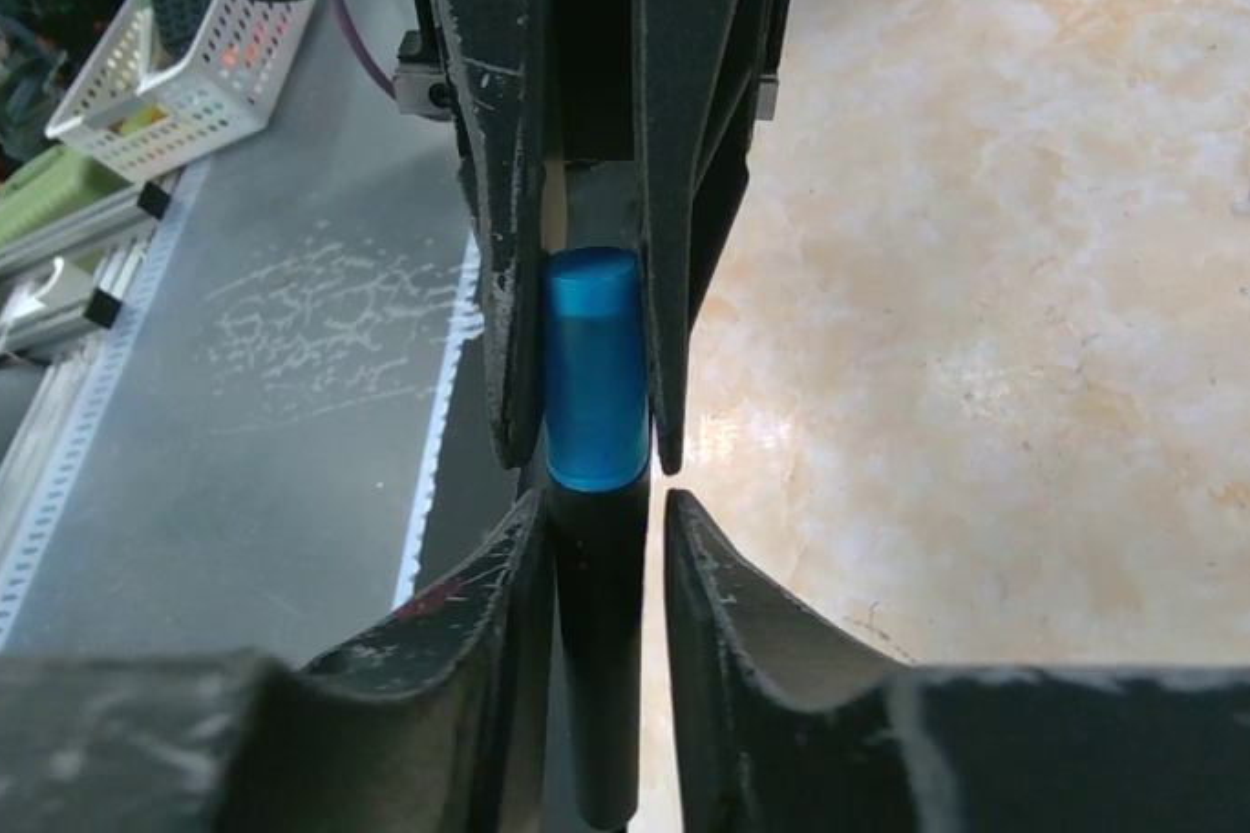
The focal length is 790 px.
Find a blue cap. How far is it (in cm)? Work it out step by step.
Position in the image: (598, 411)
Edge pixels: (591, 247), (599, 490)
Span in pixels = √((599 − 591)² + (490 − 247)²) = 243 px
Physical span ≈ 3.6 cm
Distance from the camera = focal length × physical span ÷ span in pixels = 790 × 3.6 ÷ 243 = 11.7 cm
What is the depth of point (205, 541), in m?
0.473
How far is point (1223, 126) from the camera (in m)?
0.299
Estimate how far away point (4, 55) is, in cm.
307.9
